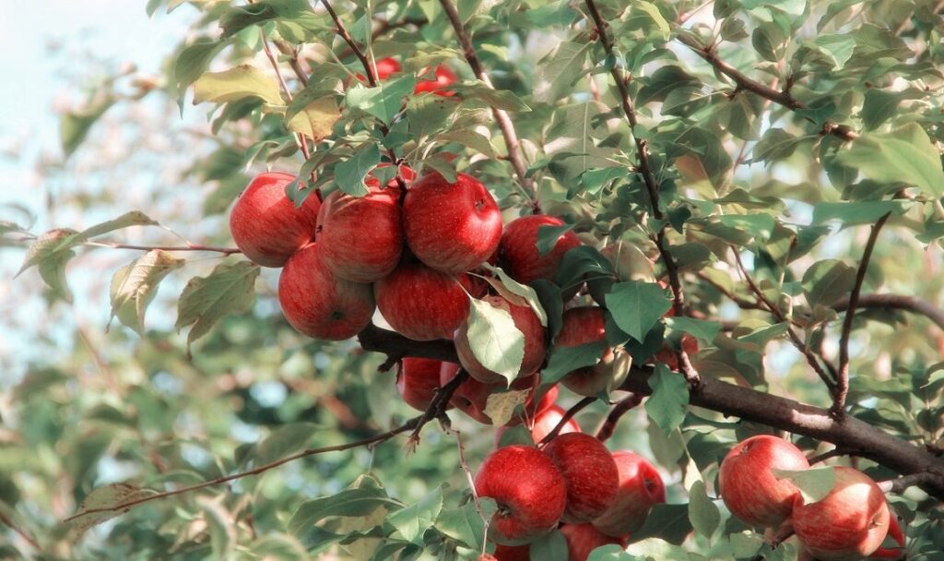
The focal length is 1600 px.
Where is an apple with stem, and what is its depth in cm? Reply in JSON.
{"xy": [361, 232], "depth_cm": 109.3}
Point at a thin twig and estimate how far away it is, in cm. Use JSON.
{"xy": [257, 471], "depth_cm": 124.5}
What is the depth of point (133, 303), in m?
1.21
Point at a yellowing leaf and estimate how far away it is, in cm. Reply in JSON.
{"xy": [237, 86], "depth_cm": 119.5}
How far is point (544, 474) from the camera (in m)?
1.18
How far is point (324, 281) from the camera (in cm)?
115.1
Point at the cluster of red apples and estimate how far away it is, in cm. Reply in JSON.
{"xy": [565, 494], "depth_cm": 119.9}
